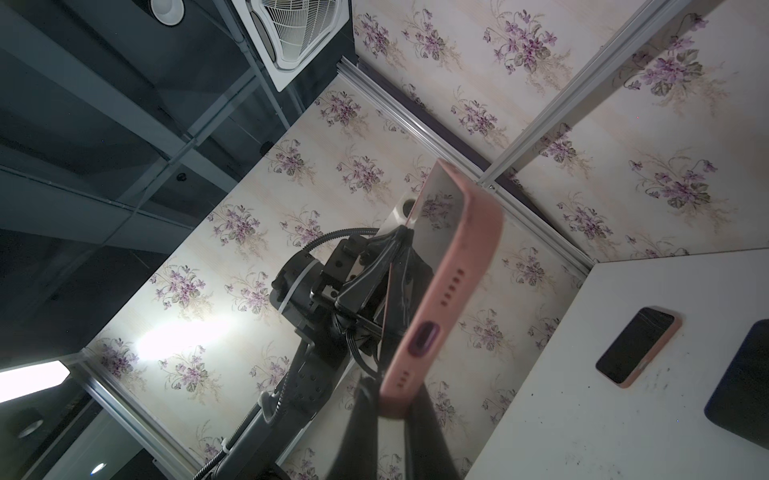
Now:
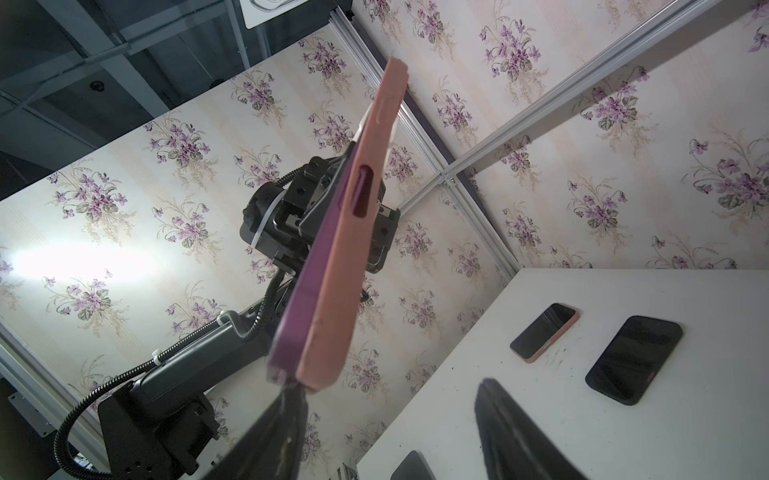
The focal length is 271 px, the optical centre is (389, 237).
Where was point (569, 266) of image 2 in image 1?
[656, 255]
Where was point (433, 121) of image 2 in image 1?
[457, 131]
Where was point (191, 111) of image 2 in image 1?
[239, 193]
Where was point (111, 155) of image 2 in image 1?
[188, 249]
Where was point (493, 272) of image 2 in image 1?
[561, 274]
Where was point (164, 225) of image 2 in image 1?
[235, 298]
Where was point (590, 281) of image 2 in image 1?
[688, 273]
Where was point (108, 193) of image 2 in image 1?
[191, 281]
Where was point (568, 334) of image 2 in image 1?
[669, 347]
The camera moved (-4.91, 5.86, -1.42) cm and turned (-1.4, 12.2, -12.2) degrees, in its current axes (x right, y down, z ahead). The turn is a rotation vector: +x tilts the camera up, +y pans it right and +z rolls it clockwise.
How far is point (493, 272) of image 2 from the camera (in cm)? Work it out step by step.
In image 1: (561, 274)
Lens distortion: small
Without the rotation = (561, 274) rotated by (1.4, -12.2, 12.2) degrees = (479, 290)
Parallax in y = 290 - 272 = 18 px
Pixels from centre = 290 - 237 = 53 px
Depth = (focal length * move down - pixels from centre * move ahead) / parallax = (271 * 5.86 - 53 * (-1.42)) / 18 = (1588.06 - (-75.26)) / 18 = 1663.32 / 18 = 92.4 cm
